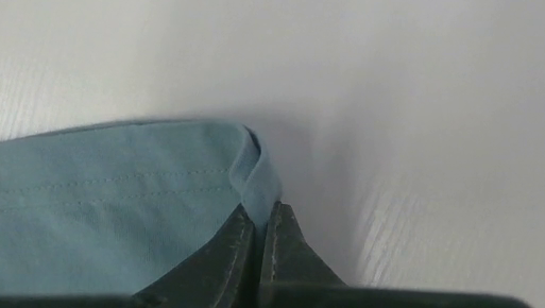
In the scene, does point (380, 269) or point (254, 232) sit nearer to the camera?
point (254, 232)

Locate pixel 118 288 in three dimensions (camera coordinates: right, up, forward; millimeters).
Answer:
(-53, -46, 155)

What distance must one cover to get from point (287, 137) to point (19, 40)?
0.10m

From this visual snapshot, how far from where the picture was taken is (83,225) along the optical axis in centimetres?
15.6

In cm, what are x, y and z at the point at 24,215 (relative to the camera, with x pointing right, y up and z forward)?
(-8.6, -2.1, 15.8)

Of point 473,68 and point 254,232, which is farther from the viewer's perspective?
point 473,68

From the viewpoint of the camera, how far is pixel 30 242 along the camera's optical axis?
0.16m

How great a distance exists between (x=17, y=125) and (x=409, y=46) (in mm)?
137

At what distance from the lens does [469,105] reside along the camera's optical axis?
0.15 m

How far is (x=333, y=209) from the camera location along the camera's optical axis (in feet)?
0.51

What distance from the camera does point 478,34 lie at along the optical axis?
147 millimetres

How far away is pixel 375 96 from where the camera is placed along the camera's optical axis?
151 millimetres

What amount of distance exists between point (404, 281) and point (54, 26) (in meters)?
0.15

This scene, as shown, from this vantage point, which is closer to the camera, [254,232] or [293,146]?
[254,232]

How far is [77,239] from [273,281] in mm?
100

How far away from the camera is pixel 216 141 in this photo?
151 mm

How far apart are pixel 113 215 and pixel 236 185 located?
0.145 ft

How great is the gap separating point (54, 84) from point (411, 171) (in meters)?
0.12

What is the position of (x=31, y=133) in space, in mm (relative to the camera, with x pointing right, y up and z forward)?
(-84, 7, 159)

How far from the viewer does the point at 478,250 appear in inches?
5.96

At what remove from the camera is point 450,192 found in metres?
0.15
